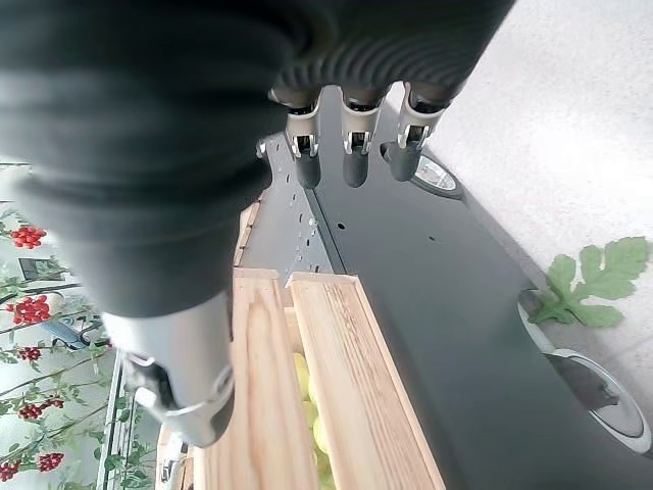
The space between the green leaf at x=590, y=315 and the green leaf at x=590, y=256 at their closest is 1.3 inches.
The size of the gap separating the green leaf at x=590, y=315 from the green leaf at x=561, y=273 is 0.7 inches.
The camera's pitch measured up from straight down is 62 degrees.
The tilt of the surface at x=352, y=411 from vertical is 5 degrees.
